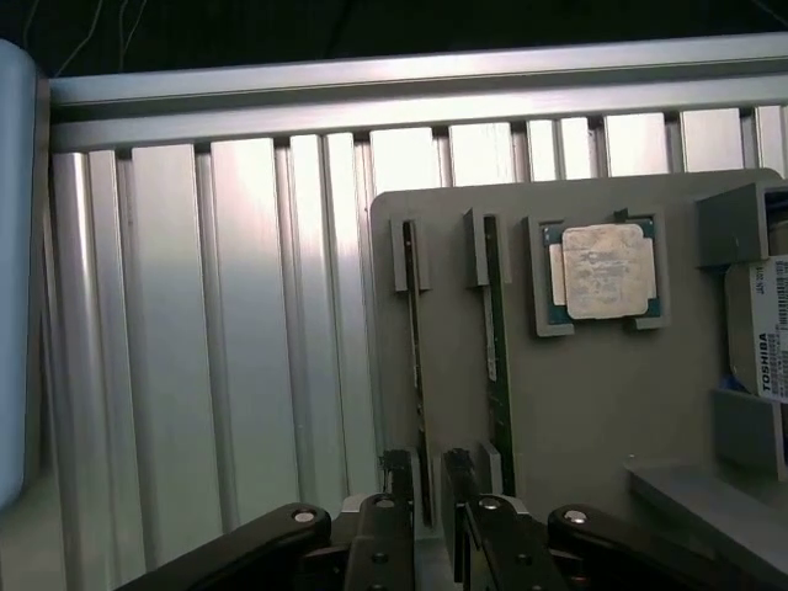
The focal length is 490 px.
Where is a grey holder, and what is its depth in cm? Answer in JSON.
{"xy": [591, 406], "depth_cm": 23.6}
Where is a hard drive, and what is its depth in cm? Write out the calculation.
Position in the image: (763, 333)
Edge pixels: (755, 262), (755, 394)
Apparent span = 394 - 262 = 132 px
Actual span: about 5.9 cm
Depth = focal length * actual span / apparent span = 490 * 5.9 / 132 = 21.9 cm
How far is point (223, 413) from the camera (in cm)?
24.1
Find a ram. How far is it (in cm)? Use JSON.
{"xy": [416, 368], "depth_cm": 23.0}
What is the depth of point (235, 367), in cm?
24.2
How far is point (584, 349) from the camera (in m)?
0.236
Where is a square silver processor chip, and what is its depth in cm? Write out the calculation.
Position in the image: (606, 272)
Edge pixels: (604, 225), (611, 318)
Apparent span = sqrt((611 - 604)^2 + (318 - 225)^2) = 93 px
Actual span: about 4.3 cm
Depth = focal length * actual span / apparent span = 490 * 4.3 / 93 = 22.7 cm
